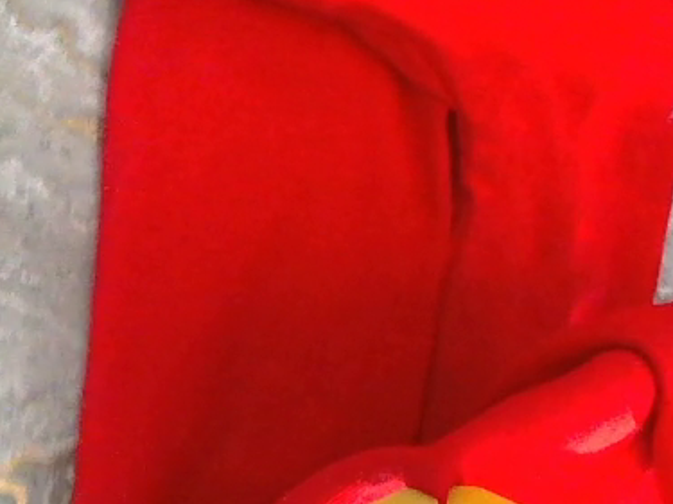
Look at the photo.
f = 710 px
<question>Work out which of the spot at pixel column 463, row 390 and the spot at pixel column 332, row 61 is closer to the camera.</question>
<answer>spot at pixel column 332, row 61</answer>
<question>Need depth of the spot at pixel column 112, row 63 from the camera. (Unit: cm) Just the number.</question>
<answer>17.0</answer>
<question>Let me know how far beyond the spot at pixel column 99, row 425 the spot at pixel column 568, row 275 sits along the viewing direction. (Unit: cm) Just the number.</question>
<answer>7.5</answer>
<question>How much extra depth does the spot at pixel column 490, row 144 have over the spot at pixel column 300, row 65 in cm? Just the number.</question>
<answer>3.3</answer>
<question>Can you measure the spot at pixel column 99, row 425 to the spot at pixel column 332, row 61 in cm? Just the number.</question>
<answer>11.2</answer>
